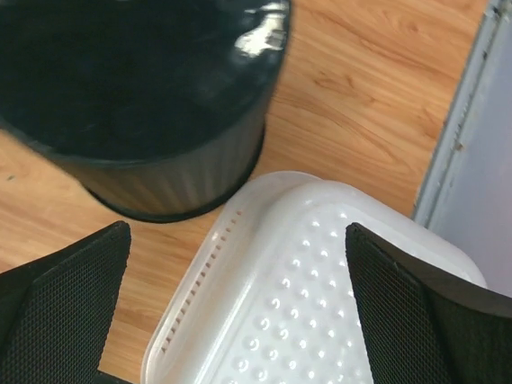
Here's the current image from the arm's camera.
Left of the end effector or right of it, where's the white basket located at (298, 309)? right
Forward gap along the gripper's pointing direction between gripper tips and the white basket located at (298, 309), in cm? 4.4 cm
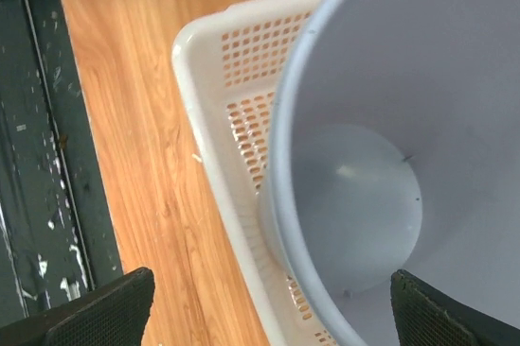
Left of the end effector or right of it, where's the grey bin located at (495, 142)? right
Forward gap along the gripper's pointing direction between gripper tips and the grey bin located at (495, 142), in cm? 19.8 cm
